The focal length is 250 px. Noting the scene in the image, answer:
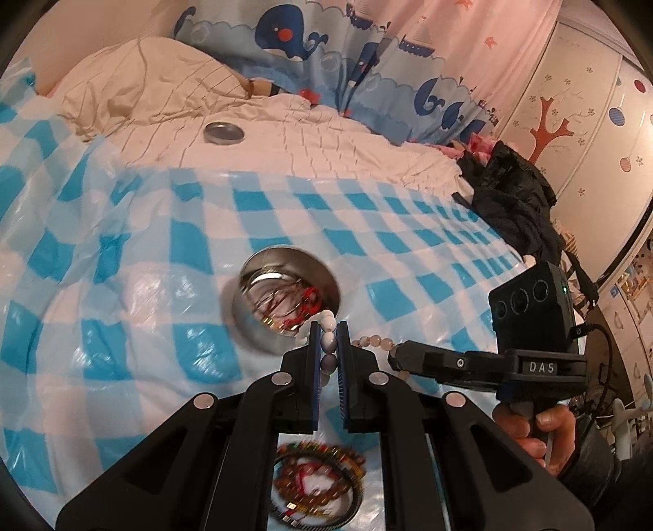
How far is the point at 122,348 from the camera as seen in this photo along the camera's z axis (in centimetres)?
15.0

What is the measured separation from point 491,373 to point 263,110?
2.617 ft

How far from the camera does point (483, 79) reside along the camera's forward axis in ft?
2.864

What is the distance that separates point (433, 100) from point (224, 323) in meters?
1.213

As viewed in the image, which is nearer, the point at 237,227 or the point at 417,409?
the point at 417,409

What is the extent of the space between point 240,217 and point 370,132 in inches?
32.14

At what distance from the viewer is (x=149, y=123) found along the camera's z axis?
434 millimetres

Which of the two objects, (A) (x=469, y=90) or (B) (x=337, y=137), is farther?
(A) (x=469, y=90)

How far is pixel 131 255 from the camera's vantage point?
0.182 metres

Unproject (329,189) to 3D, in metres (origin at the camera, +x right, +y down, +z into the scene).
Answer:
(0.009, -0.149, 0.480)

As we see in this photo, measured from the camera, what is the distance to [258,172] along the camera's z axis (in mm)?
426

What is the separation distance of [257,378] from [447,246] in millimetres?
442

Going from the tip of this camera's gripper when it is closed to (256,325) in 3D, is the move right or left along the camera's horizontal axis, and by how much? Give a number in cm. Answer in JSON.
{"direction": "left", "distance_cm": 5.6}

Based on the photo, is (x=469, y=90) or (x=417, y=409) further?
(x=469, y=90)

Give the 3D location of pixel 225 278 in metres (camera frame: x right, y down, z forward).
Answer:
(-0.104, 0.014, 0.251)

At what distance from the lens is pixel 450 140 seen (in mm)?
1195

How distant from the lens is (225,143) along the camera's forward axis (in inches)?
18.89

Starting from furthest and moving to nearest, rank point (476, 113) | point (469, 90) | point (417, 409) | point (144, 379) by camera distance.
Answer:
point (476, 113) > point (469, 90) > point (144, 379) > point (417, 409)

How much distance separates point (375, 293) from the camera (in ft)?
0.987

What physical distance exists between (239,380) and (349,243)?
0.246m

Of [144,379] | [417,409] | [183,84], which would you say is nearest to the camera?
[417,409]

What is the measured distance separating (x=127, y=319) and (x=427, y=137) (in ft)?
4.452

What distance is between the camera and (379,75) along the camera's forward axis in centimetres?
79.1

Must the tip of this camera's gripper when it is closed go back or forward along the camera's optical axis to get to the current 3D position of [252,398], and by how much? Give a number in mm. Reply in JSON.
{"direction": "back", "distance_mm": 61}

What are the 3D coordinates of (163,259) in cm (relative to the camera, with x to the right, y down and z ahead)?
(-14.6, -0.6, 19.6)

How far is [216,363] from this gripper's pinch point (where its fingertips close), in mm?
120

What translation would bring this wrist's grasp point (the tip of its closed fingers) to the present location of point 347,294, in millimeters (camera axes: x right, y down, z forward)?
(27, -1, 162)
